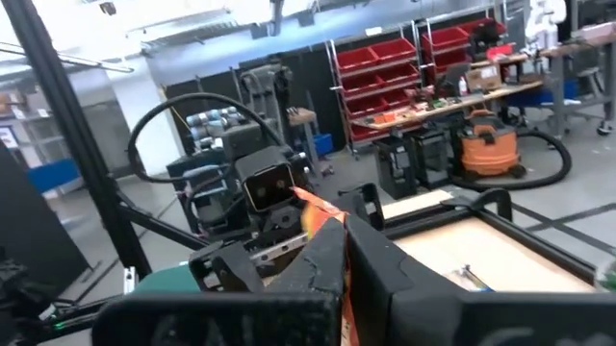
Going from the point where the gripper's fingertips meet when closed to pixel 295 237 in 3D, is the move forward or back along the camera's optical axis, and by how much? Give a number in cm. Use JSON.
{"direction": "forward", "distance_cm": 17.3}

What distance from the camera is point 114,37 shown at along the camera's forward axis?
434.6cm

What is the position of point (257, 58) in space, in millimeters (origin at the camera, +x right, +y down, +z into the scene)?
(-805, -1791, 4785)

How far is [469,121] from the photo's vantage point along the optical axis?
285.2cm

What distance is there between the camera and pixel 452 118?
305.5 cm

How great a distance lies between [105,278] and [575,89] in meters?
4.91

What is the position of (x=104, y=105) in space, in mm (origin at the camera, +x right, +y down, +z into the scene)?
(-3053, -1030, 4592)

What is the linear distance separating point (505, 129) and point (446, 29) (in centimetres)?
243.8

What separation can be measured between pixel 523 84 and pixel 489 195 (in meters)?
3.08

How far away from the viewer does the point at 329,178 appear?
148.24 inches

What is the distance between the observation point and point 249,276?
24.0cm

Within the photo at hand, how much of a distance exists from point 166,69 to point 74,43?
113.9 centimetres

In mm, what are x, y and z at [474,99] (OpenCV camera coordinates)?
(1585, -725, 2991)

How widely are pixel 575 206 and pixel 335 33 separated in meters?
3.83

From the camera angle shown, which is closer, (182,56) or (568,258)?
(568,258)

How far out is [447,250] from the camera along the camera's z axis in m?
0.59

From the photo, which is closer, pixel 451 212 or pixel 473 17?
pixel 451 212

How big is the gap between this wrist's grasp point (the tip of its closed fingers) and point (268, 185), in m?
0.17

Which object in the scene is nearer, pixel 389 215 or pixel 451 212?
pixel 451 212

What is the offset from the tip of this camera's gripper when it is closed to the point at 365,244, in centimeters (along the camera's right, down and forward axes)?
(0.4, 0.0, -2.8)

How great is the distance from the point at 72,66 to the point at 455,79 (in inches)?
199.42

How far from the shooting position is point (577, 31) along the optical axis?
288.3cm

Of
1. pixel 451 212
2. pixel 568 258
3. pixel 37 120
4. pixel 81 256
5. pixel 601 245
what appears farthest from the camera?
pixel 37 120

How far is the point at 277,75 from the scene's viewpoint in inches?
22.38

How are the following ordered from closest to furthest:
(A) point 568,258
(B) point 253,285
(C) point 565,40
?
(B) point 253,285
(A) point 568,258
(C) point 565,40

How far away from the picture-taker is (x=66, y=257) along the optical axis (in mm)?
2930

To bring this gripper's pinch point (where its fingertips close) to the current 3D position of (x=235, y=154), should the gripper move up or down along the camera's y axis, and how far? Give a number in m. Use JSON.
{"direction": "up", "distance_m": 0.039}
